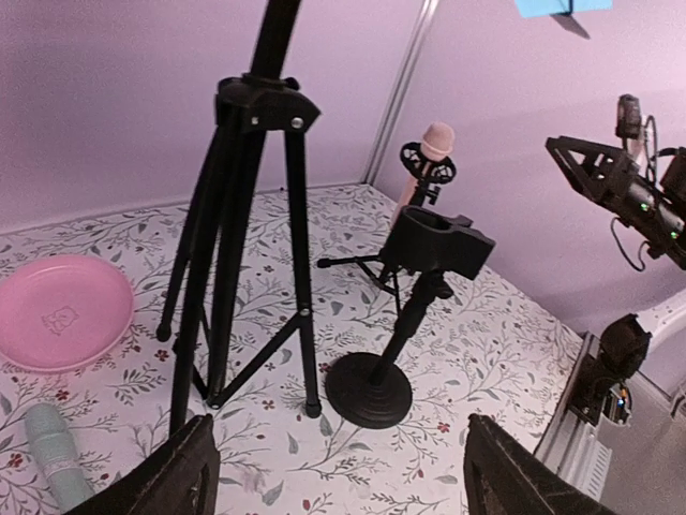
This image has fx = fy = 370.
left or right of the gripper, the pink plate at 65,305?

left

How far laterally do the gripper fingers have to travel to be aligned with the small black tripod at 258,102 in cm? Number only. Positive means right.

-4.2

What's the remaining forward stroke to the pink plate at 65,305 in cm? Number only.

24.2

How far ahead of your fingertips is the small black tripod at 258,102, counting only the way the gripper faces in cm? Number only.

12.6

